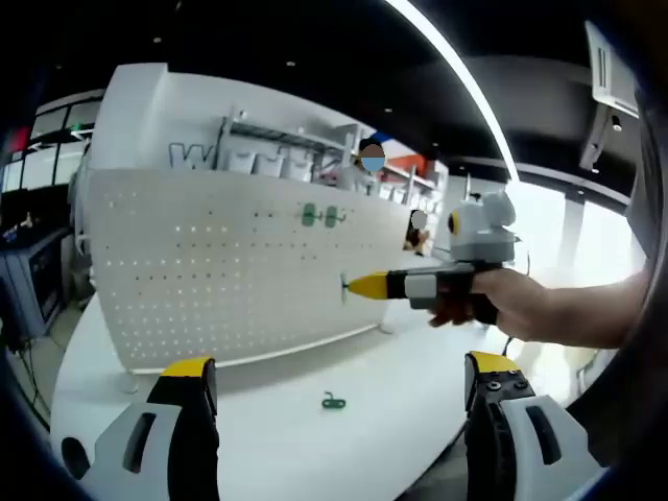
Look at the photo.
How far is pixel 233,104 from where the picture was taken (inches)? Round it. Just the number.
81
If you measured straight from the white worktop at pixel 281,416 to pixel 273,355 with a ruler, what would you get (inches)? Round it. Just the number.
7
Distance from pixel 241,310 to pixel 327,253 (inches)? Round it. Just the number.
8
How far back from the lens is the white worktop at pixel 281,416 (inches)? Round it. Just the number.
12
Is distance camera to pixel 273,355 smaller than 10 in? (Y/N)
N
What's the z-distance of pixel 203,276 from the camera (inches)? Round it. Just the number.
12
